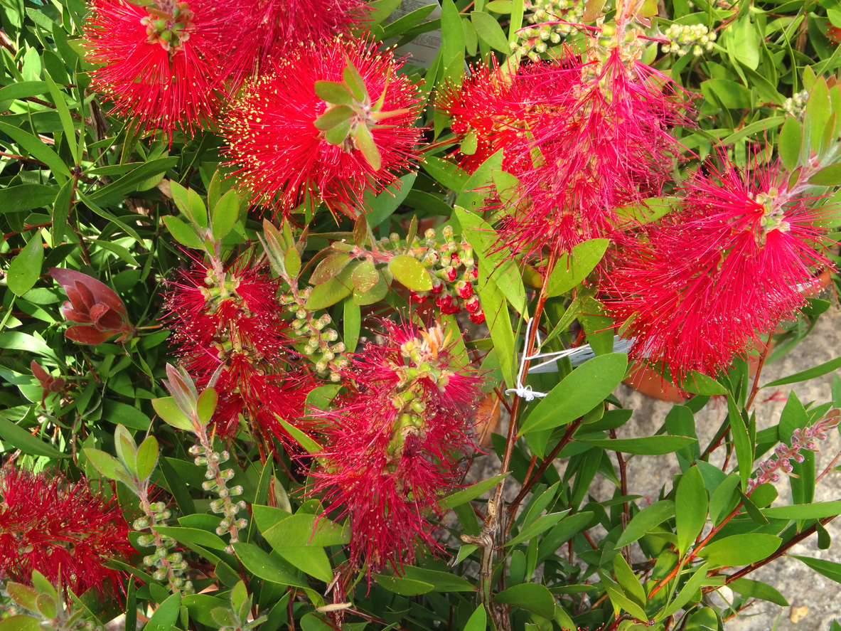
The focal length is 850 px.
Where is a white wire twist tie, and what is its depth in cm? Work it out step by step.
Location: (539, 355)
Edge pixels: (515, 394), (584, 344)
Span in the image = √((584 - 515)² + (394 - 344)²) = 85 px
Real span ≈ 3.9 cm
Distance from the camera = focal length · real span / span in the image = 850 · 3.9 / 85 = 39.0 cm
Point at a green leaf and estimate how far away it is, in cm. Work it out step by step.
Location: (640, 443)
Edge pixels: (574, 438), (694, 442)
Span in the image = √((694 - 574)² + (442 - 438)²) = 120 px
Real span ≈ 5.8 cm
Distance from the camera = focal length · real span / span in the image = 850 · 5.8 / 120 = 41.1 cm
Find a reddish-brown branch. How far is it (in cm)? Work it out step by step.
Location: (759, 371)
Edge pixels: (748, 409), (772, 331)
Span in the image = √((772 - 748)² + (409 - 331)²) = 82 px
Real span ≈ 4.3 cm
Distance from the camera = focal length · real span / span in the image = 850 · 4.3 / 82 = 44.6 cm
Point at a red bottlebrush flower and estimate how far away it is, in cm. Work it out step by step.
Location: (396, 443)
Edge pixels: (368, 572), (426, 330)
Span in the image = √((426 - 368)² + (572 - 330)²) = 249 px
Real span ≈ 10.8 cm
Distance from the camera = focal length · real span / span in the image = 850 · 10.8 / 249 = 36.9 cm
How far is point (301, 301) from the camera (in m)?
0.391
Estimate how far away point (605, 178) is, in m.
0.367
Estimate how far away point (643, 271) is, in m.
0.392
